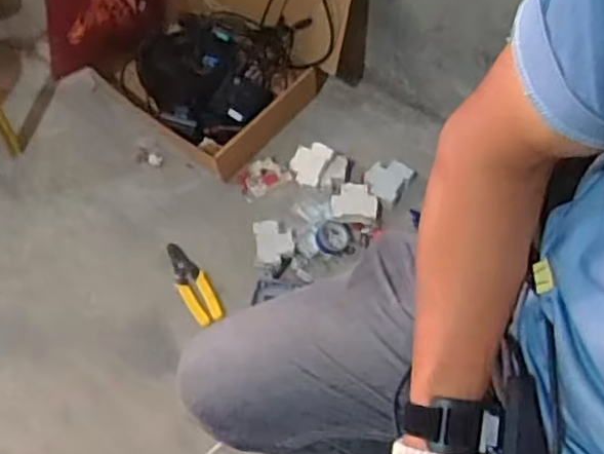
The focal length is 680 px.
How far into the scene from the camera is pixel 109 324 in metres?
1.12

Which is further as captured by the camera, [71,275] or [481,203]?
[71,275]

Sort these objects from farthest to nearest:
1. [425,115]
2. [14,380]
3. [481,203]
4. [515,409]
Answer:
[425,115] → [14,380] → [515,409] → [481,203]

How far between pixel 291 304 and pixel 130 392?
50.9 cm

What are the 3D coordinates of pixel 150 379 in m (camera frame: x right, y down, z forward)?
(-0.237, 0.238, 1.057)

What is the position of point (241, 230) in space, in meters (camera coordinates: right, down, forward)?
(-0.104, 0.006, 1.163)

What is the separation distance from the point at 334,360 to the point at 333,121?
0.71 m

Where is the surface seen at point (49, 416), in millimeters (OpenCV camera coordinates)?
(-393, 295, 1053)

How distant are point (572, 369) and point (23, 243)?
1027 mm

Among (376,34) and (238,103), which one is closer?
(376,34)

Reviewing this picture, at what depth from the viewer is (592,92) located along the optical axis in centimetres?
33.5

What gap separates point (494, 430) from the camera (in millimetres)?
461

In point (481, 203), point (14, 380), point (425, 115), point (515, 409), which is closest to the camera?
point (481, 203)

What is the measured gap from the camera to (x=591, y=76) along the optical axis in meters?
0.33

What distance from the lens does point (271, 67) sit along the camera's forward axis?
1.29 metres

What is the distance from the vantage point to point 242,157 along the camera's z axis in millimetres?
1235

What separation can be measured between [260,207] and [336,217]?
0.451 feet

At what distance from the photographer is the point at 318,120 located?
1.24m

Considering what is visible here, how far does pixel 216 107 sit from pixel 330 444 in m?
0.73

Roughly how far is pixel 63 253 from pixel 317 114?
52.1cm

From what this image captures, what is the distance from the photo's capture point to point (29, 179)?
4.161 feet

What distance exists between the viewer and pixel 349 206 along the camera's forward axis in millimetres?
1146

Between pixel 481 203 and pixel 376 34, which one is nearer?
pixel 481 203
